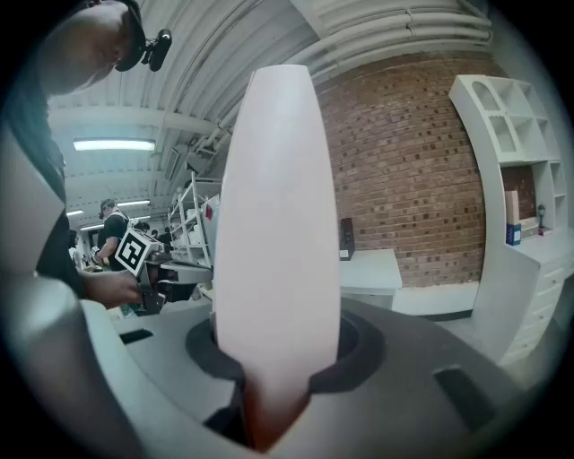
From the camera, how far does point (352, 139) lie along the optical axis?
100.1cm

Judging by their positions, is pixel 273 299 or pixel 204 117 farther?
pixel 204 117

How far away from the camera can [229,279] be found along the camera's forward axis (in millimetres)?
61

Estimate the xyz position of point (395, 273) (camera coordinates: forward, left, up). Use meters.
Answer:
(0.604, -0.591, -0.249)

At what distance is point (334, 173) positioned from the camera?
1.162m

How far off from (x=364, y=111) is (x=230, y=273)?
1.512m

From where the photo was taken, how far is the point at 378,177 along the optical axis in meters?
0.945

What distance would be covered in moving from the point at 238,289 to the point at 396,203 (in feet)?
4.096

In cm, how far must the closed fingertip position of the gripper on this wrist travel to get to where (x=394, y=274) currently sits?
79.0

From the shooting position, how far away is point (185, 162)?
6.313 ft

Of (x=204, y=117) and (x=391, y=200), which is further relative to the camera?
(x=204, y=117)

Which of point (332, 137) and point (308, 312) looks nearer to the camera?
point (308, 312)

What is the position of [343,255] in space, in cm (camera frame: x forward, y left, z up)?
(97.4, -43.4, -21.1)

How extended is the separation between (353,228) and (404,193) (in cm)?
51.7

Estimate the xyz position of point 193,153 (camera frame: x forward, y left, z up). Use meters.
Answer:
(1.878, 1.596, 1.275)

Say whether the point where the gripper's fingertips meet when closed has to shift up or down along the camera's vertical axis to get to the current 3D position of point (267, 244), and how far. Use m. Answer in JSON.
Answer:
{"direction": "up", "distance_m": 0.045}

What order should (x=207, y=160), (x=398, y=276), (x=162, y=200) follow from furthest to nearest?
(x=162, y=200)
(x=207, y=160)
(x=398, y=276)

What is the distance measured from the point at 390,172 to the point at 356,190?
0.319m

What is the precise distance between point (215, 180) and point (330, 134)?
1704 mm

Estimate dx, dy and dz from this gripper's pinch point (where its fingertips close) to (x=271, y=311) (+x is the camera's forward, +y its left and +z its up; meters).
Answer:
(-0.045, 0.001, 0.011)

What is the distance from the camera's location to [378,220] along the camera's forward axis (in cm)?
100.4

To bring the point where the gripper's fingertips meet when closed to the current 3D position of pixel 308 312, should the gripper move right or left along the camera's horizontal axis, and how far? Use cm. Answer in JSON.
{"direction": "right", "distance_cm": 1.8}

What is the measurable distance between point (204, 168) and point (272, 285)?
3066 mm

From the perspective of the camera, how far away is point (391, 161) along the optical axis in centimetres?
86.1

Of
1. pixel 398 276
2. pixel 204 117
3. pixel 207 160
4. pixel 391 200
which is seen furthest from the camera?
pixel 207 160

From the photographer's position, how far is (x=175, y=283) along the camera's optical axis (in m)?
0.202

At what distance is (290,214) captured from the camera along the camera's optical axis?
0.074 meters
